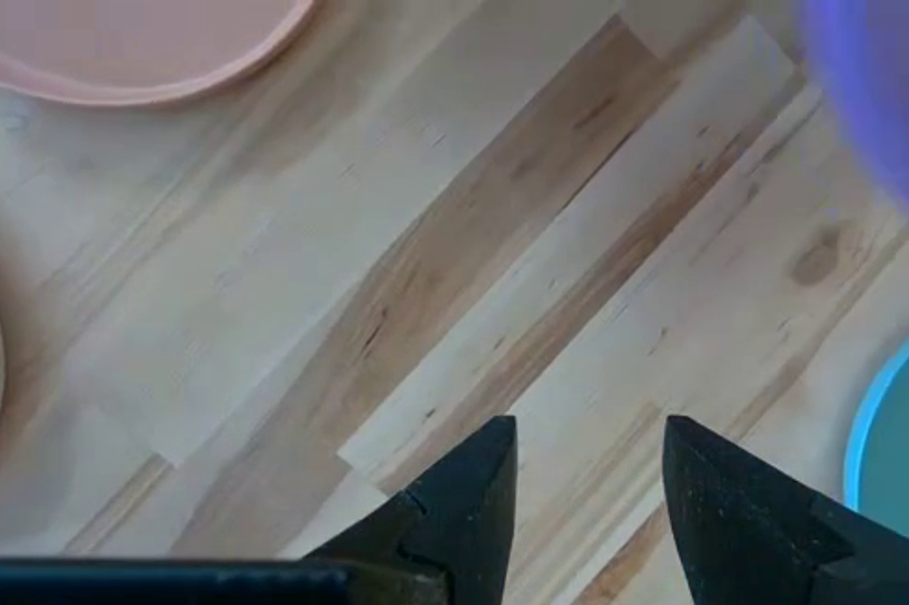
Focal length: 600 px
would 0.2 m of forward travel leave the gripper short of the orange-tan plate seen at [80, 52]
A) No
B) Yes
A
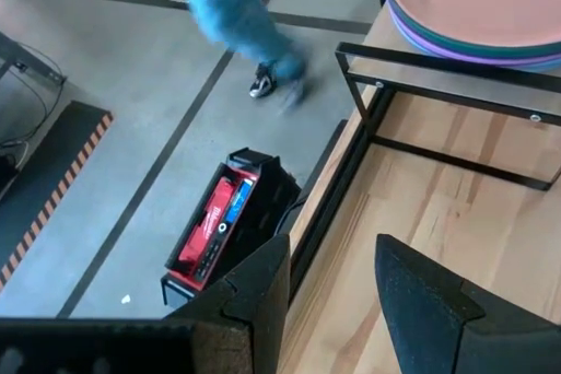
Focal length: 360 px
would 0.3 m of forward travel leave the gripper short of the pale pink plate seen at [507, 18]
A) No
B) Yes
A
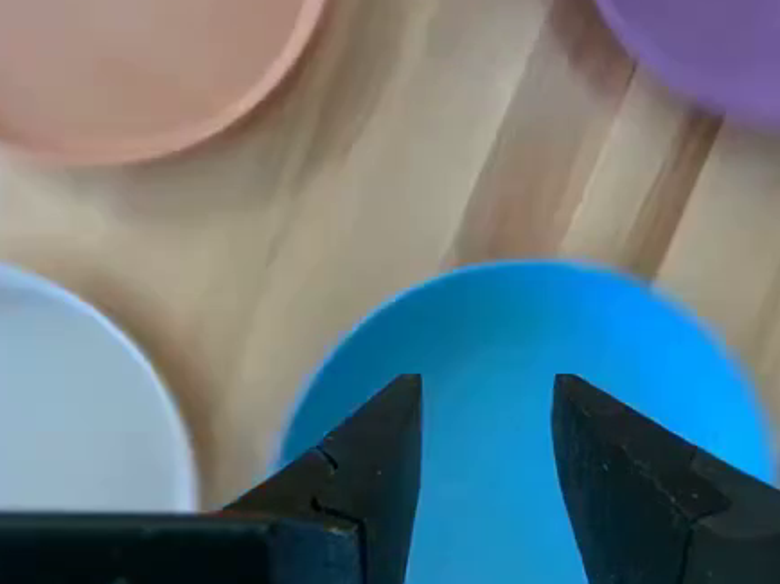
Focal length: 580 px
would 0.11 m of forward travel leave the gripper short of the orange-tan plate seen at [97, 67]
A) No
B) Yes
B
